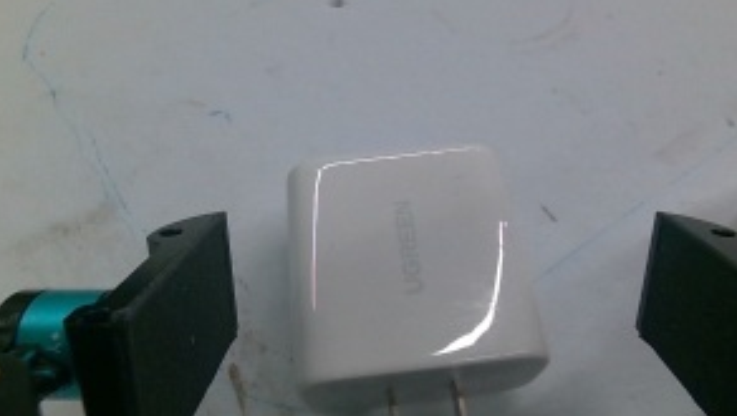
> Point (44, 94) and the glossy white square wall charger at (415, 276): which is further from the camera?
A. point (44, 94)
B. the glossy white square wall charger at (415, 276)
A. point (44, 94)
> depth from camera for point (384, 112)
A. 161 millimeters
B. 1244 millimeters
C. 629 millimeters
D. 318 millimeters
A. 161 millimeters
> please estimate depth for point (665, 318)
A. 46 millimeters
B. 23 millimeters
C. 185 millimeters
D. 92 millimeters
D. 92 millimeters
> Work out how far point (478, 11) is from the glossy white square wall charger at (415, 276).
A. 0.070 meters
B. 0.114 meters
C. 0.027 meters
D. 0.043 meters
B. 0.114 meters
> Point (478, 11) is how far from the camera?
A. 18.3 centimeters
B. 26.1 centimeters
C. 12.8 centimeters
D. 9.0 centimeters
A. 18.3 centimeters
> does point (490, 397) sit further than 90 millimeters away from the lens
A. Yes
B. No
A. Yes
